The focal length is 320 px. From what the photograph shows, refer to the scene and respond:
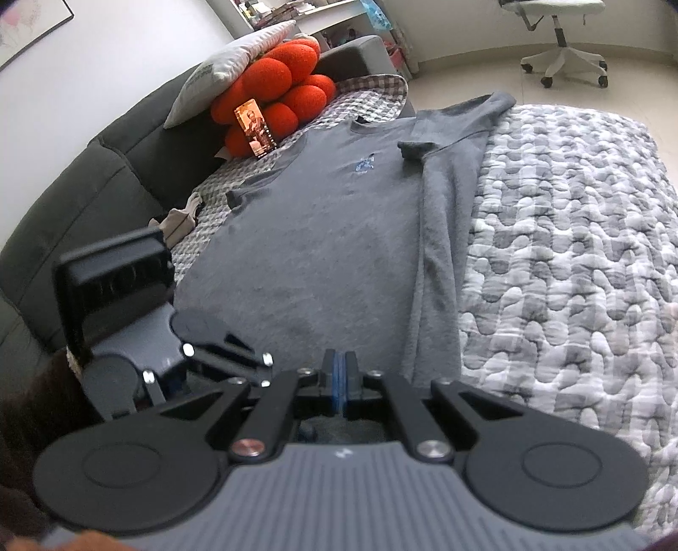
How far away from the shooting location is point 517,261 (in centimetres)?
21.3

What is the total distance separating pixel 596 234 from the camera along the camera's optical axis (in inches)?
7.44

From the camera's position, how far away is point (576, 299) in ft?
0.561

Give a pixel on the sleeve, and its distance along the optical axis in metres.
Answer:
(418, 148), 0.348 metres

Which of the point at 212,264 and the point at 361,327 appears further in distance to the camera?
the point at 212,264

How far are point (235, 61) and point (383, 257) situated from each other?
2.482ft

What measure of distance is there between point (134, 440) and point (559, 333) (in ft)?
0.708

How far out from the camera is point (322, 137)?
1.852ft

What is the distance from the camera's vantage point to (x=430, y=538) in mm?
33

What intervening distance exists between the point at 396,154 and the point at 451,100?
4.762 ft

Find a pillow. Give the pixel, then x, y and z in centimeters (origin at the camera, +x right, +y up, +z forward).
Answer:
(237, 63), at (-27.9, 58.9, 66.5)

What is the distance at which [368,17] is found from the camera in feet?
4.867

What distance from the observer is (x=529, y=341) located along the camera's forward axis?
173 mm

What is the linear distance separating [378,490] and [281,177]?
0.537 metres

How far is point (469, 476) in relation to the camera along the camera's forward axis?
0.150ft

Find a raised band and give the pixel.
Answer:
(440, 237)

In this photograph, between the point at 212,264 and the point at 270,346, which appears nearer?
the point at 270,346

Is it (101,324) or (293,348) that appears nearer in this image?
(101,324)

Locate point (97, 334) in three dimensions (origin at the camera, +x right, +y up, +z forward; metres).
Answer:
(-0.162, -0.034, 0.161)

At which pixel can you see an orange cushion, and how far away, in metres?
[276, 80], 0.691 metres

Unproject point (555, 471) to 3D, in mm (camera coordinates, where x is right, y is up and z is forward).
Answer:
(40, -35, 41)
